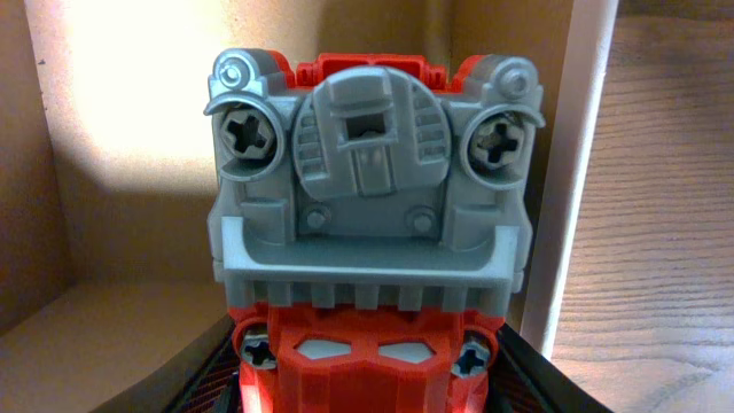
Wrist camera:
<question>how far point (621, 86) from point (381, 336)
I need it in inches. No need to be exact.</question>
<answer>7 inches</answer>
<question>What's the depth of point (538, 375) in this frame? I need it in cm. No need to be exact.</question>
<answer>6 centimetres</answer>
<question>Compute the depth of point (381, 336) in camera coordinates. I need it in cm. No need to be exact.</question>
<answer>7 centimetres</answer>
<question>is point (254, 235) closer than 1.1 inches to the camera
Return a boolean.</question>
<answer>false</answer>
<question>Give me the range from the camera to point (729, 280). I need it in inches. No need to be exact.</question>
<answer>8 inches</answer>
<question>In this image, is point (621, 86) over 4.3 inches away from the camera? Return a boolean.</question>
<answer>true</answer>
